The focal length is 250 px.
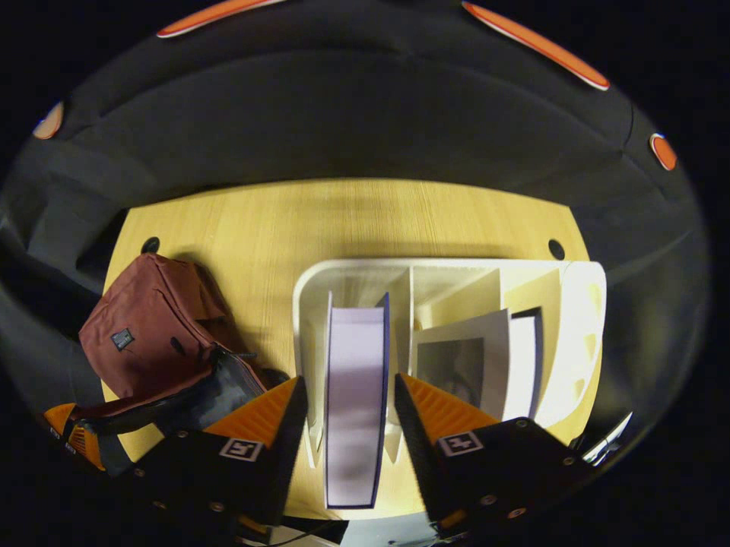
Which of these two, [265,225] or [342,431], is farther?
[265,225]

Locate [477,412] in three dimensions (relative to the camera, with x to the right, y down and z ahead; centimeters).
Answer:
(5.5, 7.2, 8.7)

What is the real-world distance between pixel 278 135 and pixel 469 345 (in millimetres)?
330

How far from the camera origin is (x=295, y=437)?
9.2cm

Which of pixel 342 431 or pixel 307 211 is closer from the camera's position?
pixel 342 431

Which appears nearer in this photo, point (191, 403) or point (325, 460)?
point (325, 460)

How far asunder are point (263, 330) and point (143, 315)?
204 millimetres

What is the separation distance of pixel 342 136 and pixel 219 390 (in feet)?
1.41

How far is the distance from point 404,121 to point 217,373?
0.44 m

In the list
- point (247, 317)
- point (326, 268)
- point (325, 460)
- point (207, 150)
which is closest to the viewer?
point (325, 460)

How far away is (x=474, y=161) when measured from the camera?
31.9 centimetres

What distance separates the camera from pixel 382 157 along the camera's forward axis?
0.33 m

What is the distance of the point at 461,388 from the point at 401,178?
0.38 m

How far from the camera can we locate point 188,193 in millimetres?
356

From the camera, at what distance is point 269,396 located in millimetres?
111

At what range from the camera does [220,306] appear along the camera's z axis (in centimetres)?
33.6

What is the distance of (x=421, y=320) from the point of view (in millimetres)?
342

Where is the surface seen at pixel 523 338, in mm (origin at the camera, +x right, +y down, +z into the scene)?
(95, 42, 117)

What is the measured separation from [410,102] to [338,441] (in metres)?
0.34

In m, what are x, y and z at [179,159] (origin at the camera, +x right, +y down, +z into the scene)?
(-0.270, -0.199, 0.245)

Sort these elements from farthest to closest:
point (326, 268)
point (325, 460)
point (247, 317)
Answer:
point (247, 317)
point (326, 268)
point (325, 460)

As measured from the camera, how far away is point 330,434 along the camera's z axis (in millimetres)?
113

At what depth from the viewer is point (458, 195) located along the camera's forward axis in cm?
42.7
